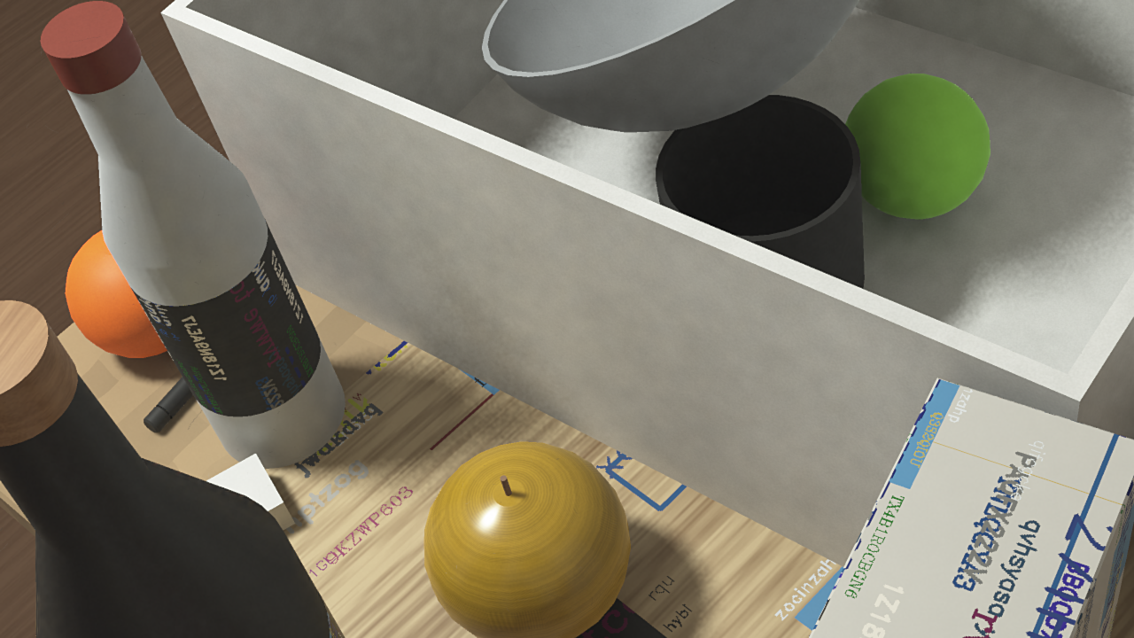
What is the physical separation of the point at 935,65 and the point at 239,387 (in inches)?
15.07

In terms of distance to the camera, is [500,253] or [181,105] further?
[181,105]

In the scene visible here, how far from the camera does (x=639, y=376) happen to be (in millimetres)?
621

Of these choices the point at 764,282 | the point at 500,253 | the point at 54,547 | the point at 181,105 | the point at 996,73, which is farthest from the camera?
the point at 181,105

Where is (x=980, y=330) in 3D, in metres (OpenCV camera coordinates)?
(0.180, 0.005, 0.689)

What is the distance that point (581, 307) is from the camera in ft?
2.002

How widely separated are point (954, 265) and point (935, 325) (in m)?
0.237

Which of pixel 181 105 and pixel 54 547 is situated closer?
pixel 54 547

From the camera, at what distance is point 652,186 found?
30.57 inches

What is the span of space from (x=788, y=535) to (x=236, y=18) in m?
0.319

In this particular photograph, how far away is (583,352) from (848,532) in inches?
4.96

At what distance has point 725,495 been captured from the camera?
2.134 feet

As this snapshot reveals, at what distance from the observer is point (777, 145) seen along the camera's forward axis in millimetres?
714

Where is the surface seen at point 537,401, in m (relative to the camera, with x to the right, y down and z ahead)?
(-0.013, 0.037, 0.700)

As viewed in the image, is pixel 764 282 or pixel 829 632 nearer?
pixel 829 632

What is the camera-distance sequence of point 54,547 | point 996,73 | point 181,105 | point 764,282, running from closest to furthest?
point 54,547
point 764,282
point 996,73
point 181,105

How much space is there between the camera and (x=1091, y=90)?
0.768 meters

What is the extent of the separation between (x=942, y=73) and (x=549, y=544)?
0.353 metres

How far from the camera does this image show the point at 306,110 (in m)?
0.634

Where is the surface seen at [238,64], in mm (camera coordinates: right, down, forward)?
(-133, -103, 643)

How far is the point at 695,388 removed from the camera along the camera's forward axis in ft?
1.968

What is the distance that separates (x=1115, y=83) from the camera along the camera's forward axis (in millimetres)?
762

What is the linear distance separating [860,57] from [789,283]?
13.13 inches
